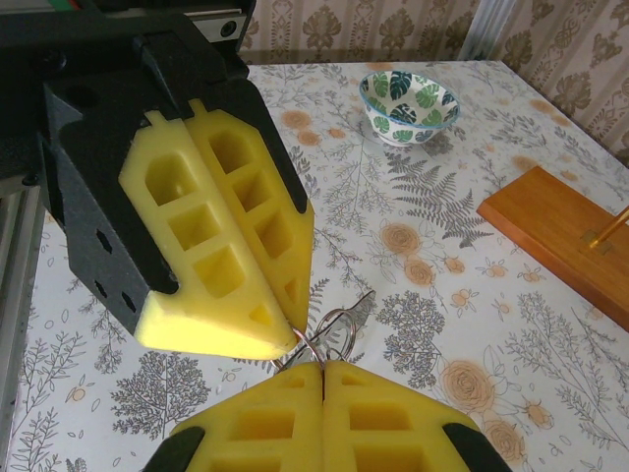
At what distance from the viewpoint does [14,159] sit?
0.304ft

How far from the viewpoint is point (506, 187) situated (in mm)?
432

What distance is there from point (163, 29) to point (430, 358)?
28.9cm

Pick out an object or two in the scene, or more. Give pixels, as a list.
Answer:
- thin metal wire keyring (331, 324)

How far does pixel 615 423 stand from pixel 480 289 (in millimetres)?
137

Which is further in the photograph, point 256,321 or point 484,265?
point 484,265

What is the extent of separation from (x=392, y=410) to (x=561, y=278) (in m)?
0.380

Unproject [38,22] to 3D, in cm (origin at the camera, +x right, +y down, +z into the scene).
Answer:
(-5.9, -4.5, 8.1)

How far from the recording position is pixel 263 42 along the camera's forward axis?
630 millimetres

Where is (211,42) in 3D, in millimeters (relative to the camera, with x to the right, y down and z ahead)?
(-34, -63, 124)

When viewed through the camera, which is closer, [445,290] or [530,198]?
[445,290]

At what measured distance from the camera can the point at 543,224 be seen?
0.399 metres

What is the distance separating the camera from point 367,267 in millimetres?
355

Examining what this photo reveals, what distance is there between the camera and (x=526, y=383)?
0.991 ft

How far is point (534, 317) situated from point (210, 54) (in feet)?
1.158

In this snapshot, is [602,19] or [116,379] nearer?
[116,379]

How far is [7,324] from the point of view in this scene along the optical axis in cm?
28.2

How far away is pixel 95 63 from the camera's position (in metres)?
0.085
